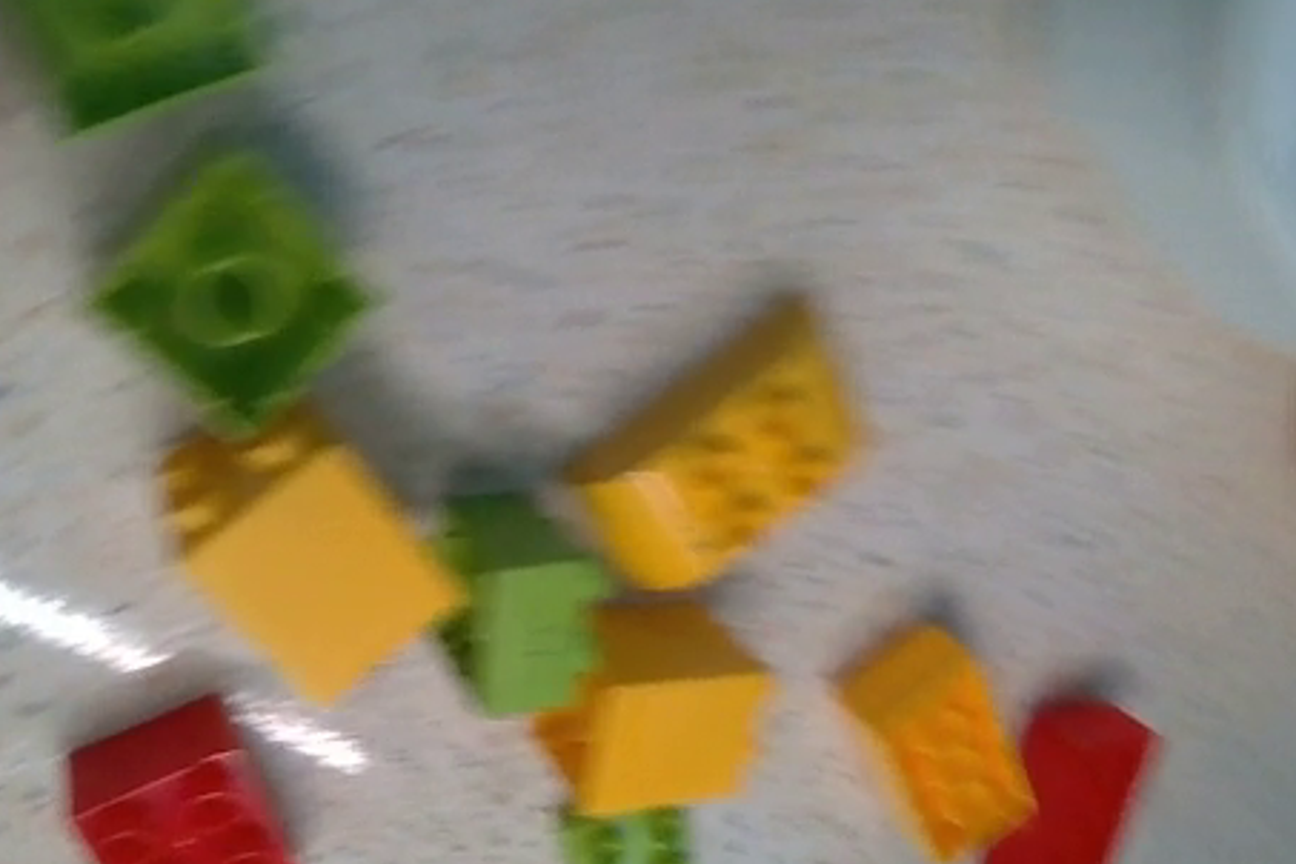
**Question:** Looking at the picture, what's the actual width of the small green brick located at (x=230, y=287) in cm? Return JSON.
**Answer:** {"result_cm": 3.1}

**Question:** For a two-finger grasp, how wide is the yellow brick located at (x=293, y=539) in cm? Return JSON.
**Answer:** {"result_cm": 3.2}

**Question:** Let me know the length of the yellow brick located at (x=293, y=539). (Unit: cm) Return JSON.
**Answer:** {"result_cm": 4.7}

